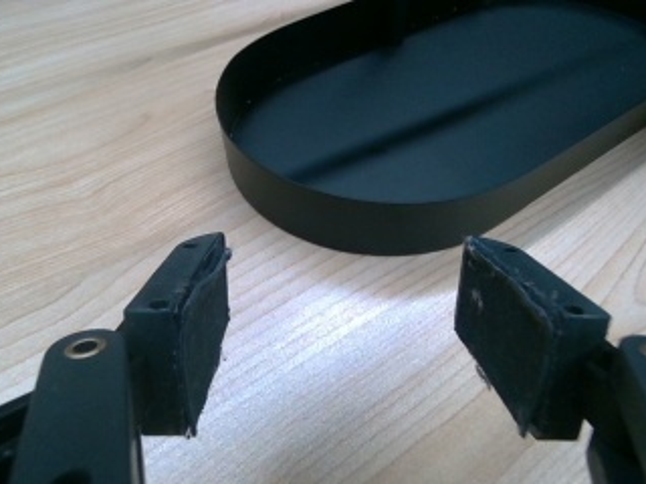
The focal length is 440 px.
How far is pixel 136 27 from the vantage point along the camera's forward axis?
30.9cm

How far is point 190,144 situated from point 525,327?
190 mm

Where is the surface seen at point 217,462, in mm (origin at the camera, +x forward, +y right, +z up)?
(127, -31, -66)

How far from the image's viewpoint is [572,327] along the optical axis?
0.228ft

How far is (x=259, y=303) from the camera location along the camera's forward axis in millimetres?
162

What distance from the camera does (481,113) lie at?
23.6cm

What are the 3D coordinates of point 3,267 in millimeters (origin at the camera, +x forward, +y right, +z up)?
(172, -132, -10)

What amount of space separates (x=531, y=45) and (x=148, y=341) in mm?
303

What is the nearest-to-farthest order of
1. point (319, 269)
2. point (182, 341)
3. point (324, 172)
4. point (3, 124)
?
point (182, 341) → point (319, 269) → point (324, 172) → point (3, 124)

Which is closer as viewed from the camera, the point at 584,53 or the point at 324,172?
the point at 324,172

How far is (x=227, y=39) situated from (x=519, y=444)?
0.939ft

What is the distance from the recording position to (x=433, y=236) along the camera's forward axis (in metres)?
0.170

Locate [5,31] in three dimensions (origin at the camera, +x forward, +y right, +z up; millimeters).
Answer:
(304, -233, 154)

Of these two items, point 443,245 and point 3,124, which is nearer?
point 443,245

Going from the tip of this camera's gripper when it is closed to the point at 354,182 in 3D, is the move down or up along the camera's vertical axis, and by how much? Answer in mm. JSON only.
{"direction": "up", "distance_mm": 34}

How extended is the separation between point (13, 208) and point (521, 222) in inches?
8.92

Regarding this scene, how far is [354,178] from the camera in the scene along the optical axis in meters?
0.203

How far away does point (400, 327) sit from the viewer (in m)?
0.157

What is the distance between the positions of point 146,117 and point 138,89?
0.031m

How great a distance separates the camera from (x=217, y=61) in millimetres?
277

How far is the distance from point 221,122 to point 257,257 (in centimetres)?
6.0

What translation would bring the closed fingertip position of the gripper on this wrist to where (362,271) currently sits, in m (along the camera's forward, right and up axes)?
(0.059, 0.011, -0.005)

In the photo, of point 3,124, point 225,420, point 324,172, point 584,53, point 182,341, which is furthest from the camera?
point 584,53

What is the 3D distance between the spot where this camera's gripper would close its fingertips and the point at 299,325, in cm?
5.2

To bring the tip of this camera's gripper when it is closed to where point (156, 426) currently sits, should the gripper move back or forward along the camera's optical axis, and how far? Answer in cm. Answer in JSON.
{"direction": "back", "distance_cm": 3.9}

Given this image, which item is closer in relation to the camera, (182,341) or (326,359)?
(182,341)

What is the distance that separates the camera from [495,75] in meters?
0.260
